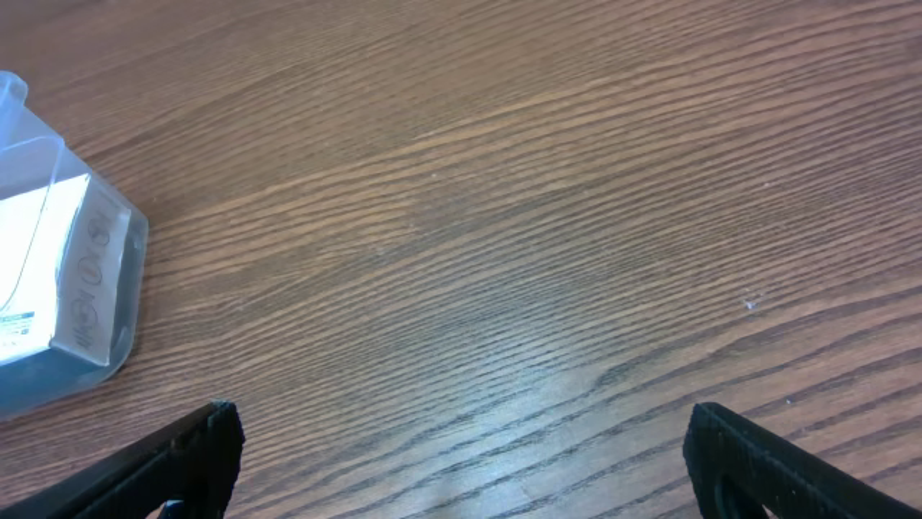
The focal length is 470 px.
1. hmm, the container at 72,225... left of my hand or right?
left
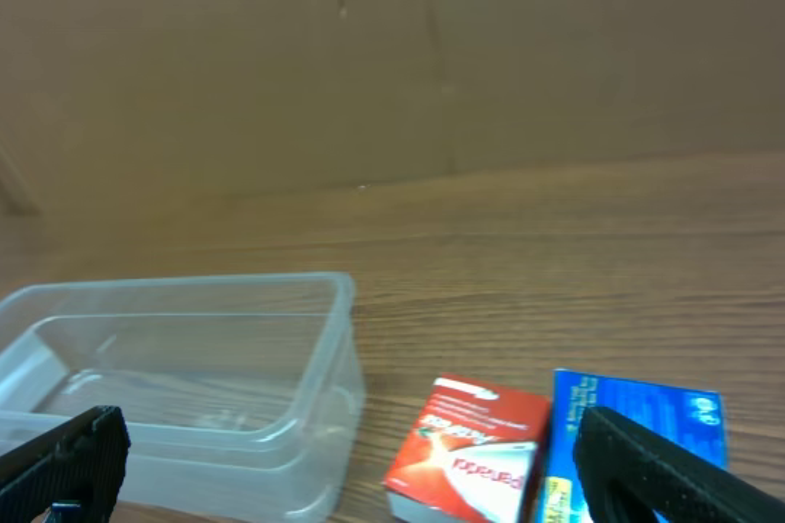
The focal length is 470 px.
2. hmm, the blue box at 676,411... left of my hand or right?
right
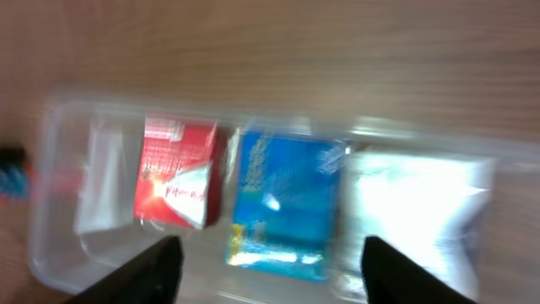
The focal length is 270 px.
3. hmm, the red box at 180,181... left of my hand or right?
left
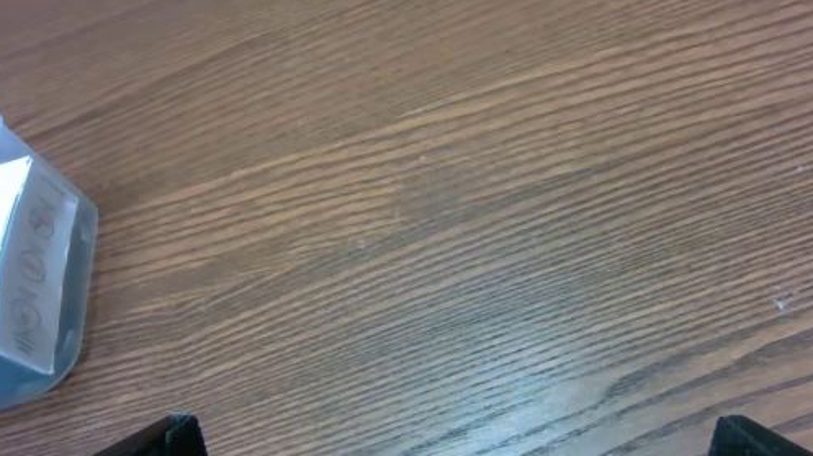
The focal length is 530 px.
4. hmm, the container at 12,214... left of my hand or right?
left
